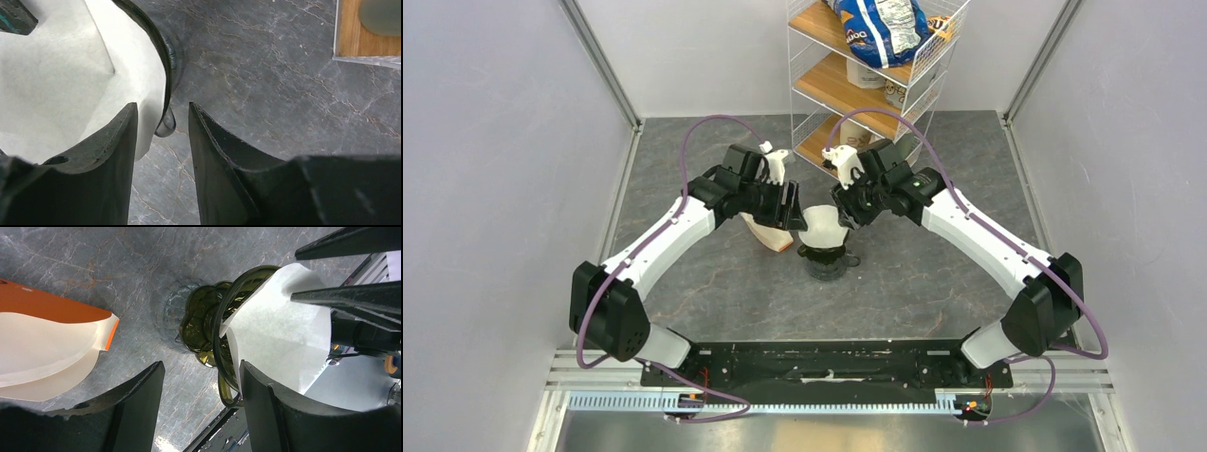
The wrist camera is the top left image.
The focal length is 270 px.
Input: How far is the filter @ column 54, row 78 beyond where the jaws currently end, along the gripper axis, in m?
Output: The filter @ column 54, row 78 is 0.015 m ahead.
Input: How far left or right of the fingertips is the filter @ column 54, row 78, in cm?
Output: Maybe 6.2 cm left.
